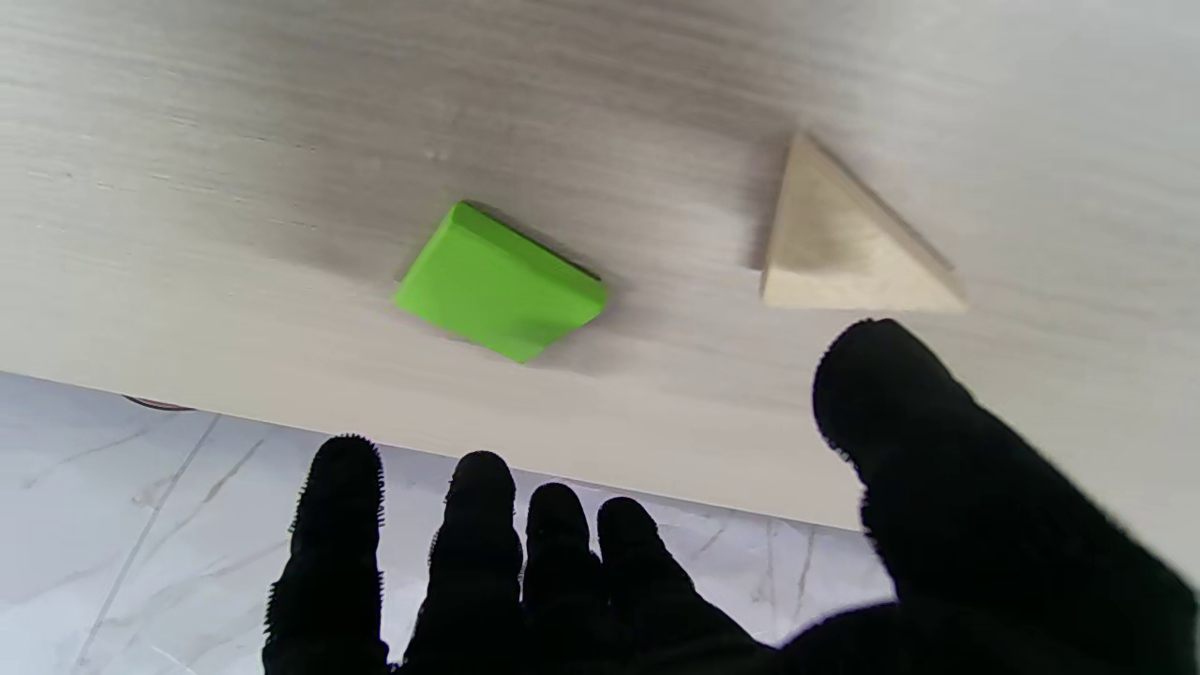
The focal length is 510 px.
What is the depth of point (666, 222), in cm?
12.4
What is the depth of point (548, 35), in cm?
8.8
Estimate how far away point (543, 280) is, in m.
0.137
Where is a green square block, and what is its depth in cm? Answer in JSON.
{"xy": [489, 287], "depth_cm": 14.2}
